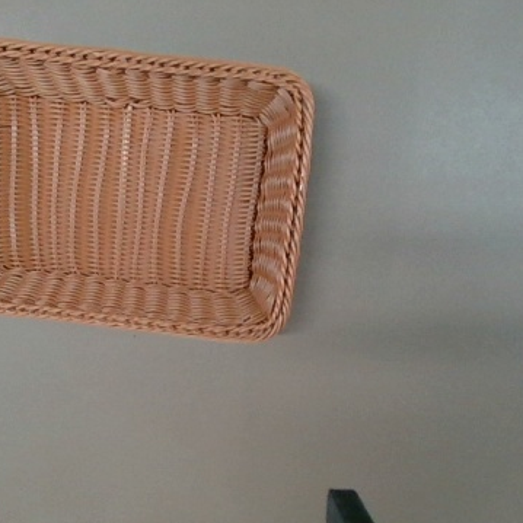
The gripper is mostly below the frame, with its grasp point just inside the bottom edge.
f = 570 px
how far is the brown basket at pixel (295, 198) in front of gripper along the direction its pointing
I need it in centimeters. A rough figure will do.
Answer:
Close to 35 cm.
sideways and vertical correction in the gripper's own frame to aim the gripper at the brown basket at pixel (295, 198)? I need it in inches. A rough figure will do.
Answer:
The gripper should go 4 in to the right and 5 in up.
